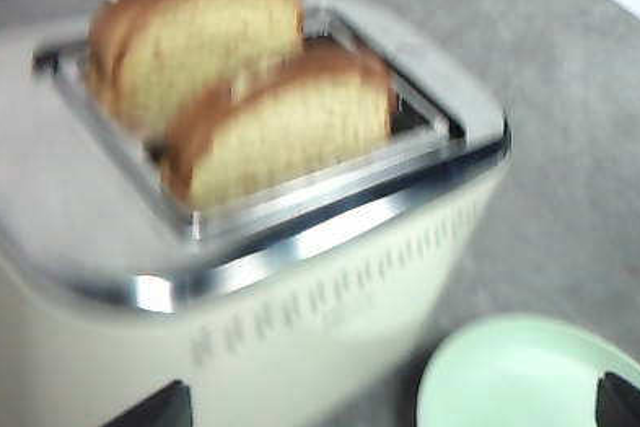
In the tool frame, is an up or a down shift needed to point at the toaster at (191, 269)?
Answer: Down
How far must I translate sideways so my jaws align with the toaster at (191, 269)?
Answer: Left 7.1 cm
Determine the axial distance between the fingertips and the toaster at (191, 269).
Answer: 12.7 cm
